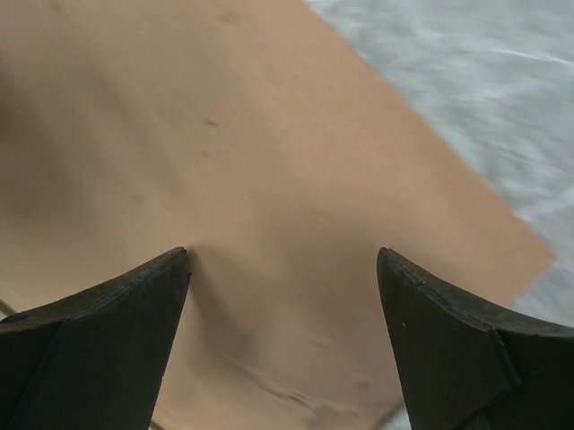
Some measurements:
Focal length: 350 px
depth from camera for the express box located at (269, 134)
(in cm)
18.9 cm.
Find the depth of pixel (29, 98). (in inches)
7.3 in.
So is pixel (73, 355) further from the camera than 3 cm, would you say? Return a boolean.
True
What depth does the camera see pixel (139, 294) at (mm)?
104 mm.
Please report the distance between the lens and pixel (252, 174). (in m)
0.188 m.
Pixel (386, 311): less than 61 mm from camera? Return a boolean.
False
